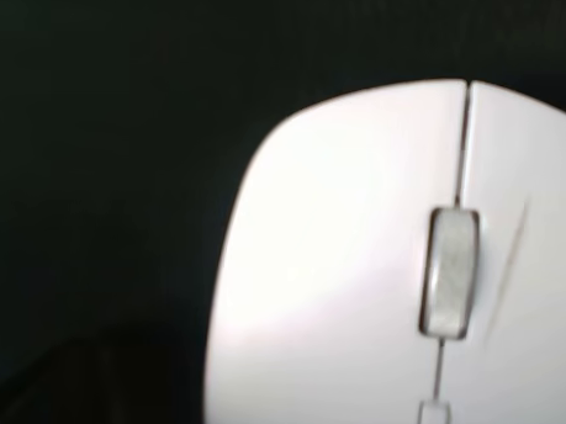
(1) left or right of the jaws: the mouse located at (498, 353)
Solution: Right.
